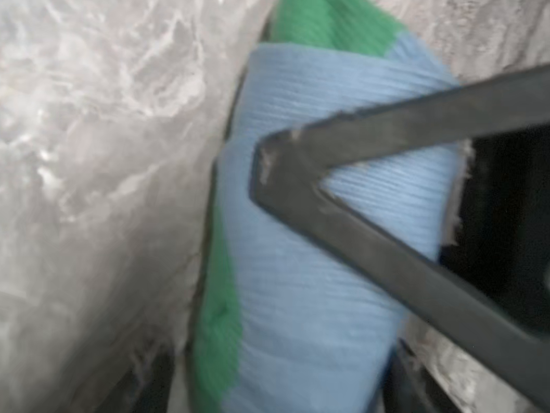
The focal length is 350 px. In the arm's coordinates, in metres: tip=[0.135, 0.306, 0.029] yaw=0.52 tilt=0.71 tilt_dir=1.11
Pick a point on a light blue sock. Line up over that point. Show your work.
Light blue sock: at (311, 331)
Going straight down, the gripper lands at: (271, 361)
Error right in the picture: about -0.001 m
Error up in the picture: about 0.016 m
Picture right, in the arm's axes = (cos(yaw), sin(yaw)) = (cos(0.52), sin(0.52)) = (0.868, 0.497)
Picture up, in the arm's axes = (-sin(yaw), cos(yaw)) = (-0.497, 0.868)
Move = error right * picture right + error up * picture up = -0.001 * (0.868, 0.497) + 0.016 * (-0.497, 0.868) = (-0.009, 0.013) m
New position = tip + move = (0.135, 0.306) + (-0.009, 0.013) = (0.126, 0.319) m
Distance to move = sqrt((-0.009)^2 + 0.013^2) = 0.016 m
Lined up before the move (within 0.02 m)? 0.016 < 0.02, so yes
